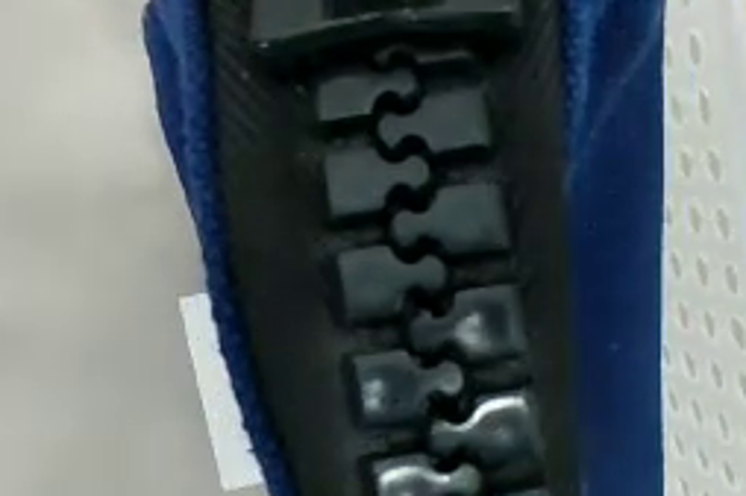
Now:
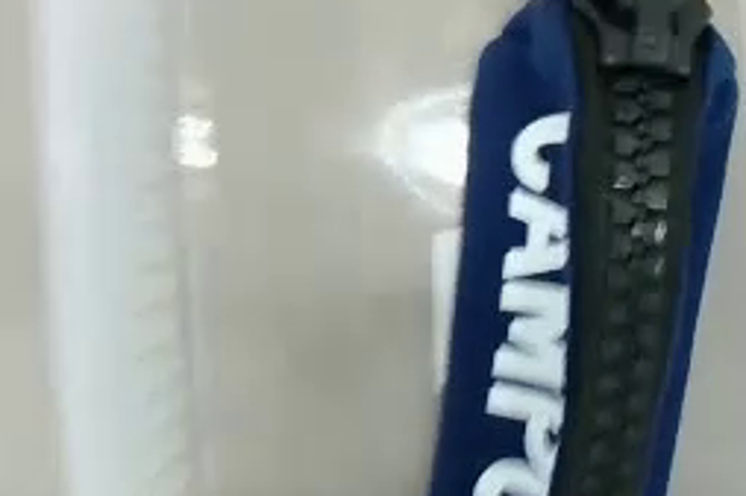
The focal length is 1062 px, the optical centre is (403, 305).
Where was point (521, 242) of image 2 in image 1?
hidden
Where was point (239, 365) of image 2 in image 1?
out of view
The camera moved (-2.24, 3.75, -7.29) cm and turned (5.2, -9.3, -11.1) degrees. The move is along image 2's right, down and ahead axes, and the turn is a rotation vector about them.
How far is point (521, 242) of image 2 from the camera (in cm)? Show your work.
Match in image 1: hidden, so can't triangulate
Depth ≈ 30.3 cm
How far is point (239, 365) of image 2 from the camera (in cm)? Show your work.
Match in image 1: out of view, so can't triangulate
Depth ≈ 33.1 cm
